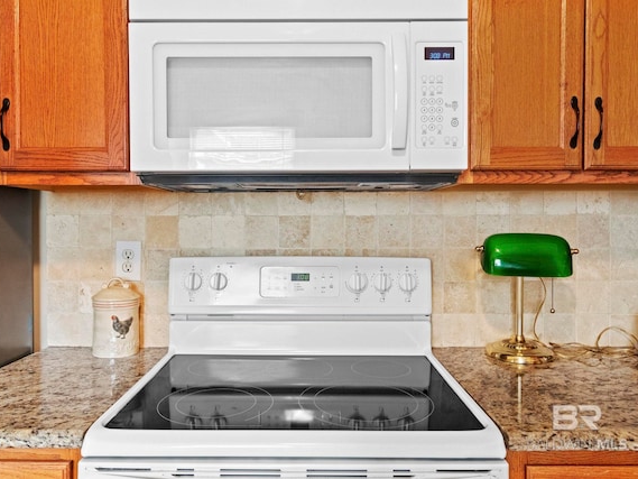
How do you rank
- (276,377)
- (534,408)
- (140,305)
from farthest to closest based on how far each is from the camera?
(140,305), (276,377), (534,408)

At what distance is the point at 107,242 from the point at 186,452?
855 millimetres

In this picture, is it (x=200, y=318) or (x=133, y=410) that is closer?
(x=133, y=410)

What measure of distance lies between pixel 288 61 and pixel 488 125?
0.51 meters

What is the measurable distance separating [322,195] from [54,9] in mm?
855

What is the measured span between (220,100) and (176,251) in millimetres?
551

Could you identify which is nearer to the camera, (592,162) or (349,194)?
(592,162)

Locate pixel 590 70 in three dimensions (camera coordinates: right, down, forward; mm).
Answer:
(653, -408, 1322)

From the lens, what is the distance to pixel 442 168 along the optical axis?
1.31m

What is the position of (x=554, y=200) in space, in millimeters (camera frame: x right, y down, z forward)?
(714, -119, 1661)

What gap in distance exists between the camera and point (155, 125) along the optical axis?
4.24ft

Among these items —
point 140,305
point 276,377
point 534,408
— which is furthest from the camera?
point 140,305

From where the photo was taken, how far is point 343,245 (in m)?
1.65

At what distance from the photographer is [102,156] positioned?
4.31 feet

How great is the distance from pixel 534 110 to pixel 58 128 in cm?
115

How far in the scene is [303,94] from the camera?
51.2 inches

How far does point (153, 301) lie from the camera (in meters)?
1.66

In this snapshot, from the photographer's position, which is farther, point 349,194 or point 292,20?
point 349,194

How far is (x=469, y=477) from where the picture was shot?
1.01 metres

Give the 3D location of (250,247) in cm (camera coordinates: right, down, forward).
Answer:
(-21, 2, 165)

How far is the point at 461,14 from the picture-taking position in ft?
4.30

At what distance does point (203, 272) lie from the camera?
1.59 m

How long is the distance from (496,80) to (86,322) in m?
1.36
